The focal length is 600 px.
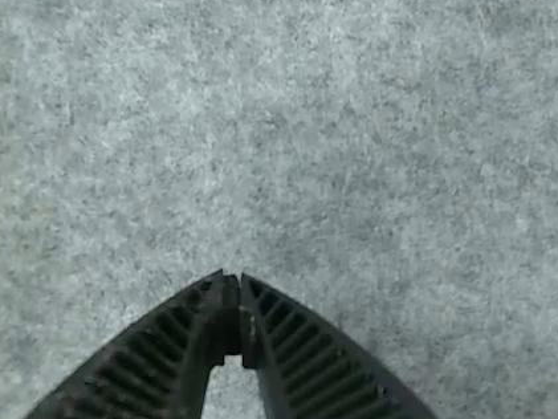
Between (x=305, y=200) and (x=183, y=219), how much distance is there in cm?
3.2

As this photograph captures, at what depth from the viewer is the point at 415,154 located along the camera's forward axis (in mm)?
161

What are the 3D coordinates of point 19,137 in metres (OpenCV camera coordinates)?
(-0.065, -0.018, 0.152)

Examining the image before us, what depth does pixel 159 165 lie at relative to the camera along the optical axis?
154mm

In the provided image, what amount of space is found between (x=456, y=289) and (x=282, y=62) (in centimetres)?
7.6

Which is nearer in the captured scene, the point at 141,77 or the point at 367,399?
the point at 367,399

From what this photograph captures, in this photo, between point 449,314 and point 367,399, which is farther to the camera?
point 449,314

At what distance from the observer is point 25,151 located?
151 mm

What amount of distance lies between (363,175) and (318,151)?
0.045ft

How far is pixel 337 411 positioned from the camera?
93 mm

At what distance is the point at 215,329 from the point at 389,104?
8.0 cm

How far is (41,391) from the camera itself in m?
0.148

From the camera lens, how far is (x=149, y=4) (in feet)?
0.515

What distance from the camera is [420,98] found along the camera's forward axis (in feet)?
0.531

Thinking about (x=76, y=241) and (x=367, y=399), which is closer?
(x=367, y=399)

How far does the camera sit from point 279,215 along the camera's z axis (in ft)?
0.514

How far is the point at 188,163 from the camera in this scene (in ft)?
0.508

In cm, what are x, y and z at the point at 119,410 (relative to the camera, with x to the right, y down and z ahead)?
(-2.4, 3.0, 9.1)

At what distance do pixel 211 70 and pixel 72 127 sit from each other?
0.038 m

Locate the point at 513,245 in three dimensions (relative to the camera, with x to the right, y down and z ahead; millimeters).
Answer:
(63, 10, 161)
